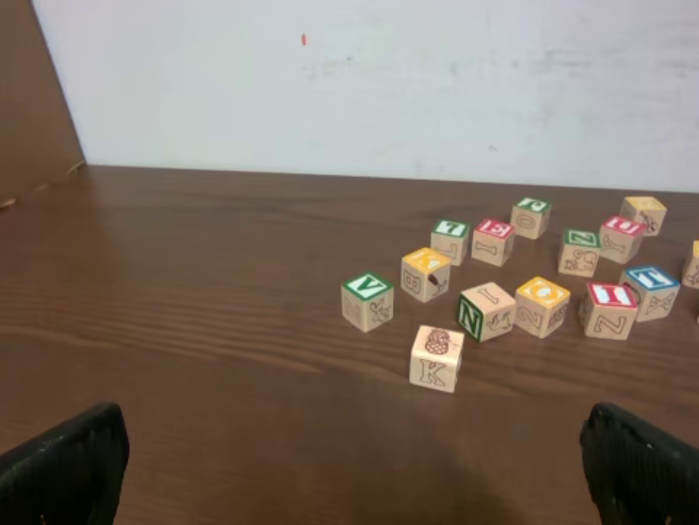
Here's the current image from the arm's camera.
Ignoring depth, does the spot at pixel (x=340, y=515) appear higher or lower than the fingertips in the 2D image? lower
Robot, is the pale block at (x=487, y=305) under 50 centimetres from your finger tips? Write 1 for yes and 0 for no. 1
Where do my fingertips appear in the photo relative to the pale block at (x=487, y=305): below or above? below
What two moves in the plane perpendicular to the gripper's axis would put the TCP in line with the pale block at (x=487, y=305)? 9.9 centimetres to the right, 10.6 centimetres down
